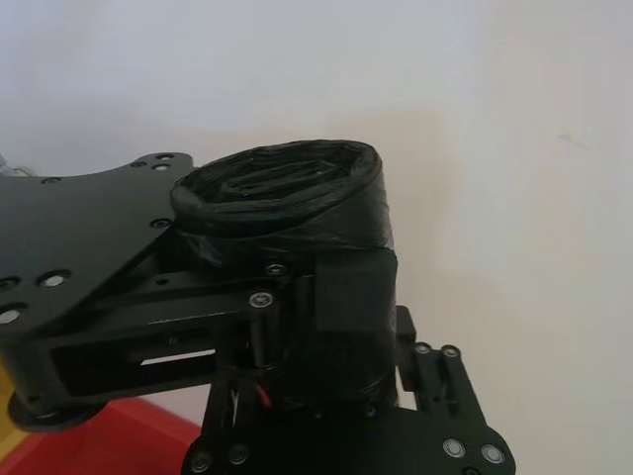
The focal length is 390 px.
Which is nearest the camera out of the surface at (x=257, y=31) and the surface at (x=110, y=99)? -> the surface at (x=257, y=31)
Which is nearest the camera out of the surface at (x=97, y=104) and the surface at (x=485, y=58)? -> the surface at (x=485, y=58)
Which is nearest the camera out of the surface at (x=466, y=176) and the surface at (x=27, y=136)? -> the surface at (x=466, y=176)
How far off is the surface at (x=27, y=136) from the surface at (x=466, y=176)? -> about 11.0 inches
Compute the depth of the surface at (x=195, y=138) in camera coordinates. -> about 9.0 inches
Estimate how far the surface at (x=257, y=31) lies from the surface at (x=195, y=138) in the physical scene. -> about 2.7 inches
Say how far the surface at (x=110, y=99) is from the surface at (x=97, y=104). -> about 0.4 inches
